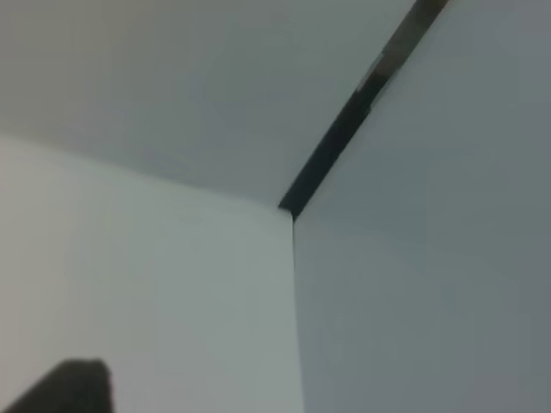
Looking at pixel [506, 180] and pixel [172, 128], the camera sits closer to pixel [506, 180].
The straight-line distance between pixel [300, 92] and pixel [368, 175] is 0.096 m.
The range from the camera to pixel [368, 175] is 0.714 m.
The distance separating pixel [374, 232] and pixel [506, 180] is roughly 0.151 m.
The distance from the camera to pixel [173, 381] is 0.657 m.
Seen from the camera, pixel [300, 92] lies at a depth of 0.742 m.
